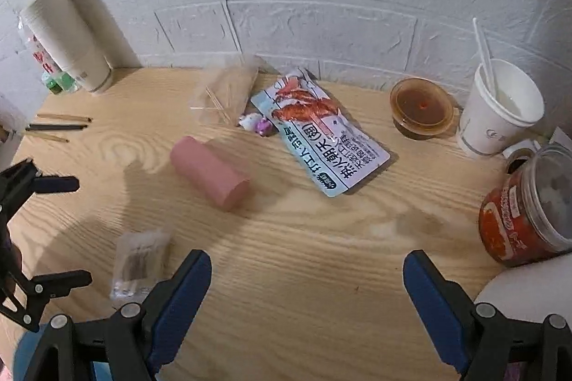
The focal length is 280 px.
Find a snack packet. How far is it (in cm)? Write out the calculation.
Location: (335, 153)
Edge pixels: (290, 151), (340, 112)
Apparent size = sqrt((340 - 290)^2 + (151 - 112)^2) = 63 px
Actual size ≈ 6.6 cm
Depth = focal length * actual size / apparent size = 280 * 6.6 / 63 = 29.3 cm
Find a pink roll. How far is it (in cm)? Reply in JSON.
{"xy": [226, 186], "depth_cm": 24.1}
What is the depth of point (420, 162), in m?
0.27
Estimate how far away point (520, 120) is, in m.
0.18
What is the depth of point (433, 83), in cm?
27.5
